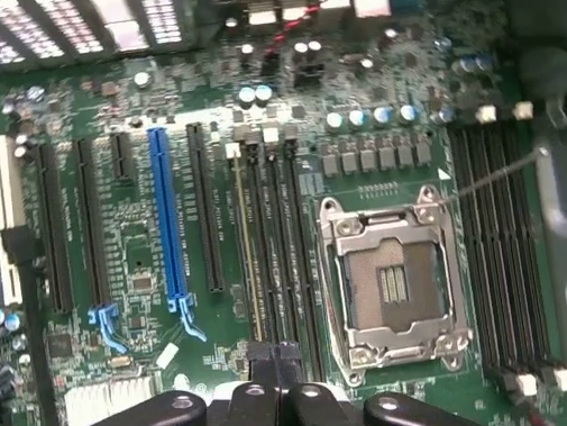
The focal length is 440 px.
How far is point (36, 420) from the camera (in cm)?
23.5
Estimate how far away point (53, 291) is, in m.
0.229
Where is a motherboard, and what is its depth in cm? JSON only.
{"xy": [239, 191], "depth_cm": 24.0}
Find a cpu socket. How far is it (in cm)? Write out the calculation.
Pixel: (392, 272)
Edge pixels: (380, 210), (404, 362)
Span in pixels = sqrt((404 - 380)^2 + (362 - 210)^2) = 154 px
True span ≈ 8.3 cm
Distance = focal length * true span / span in pixels = 440 * 8.3 / 154 = 23.7 cm
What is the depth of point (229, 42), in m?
0.246
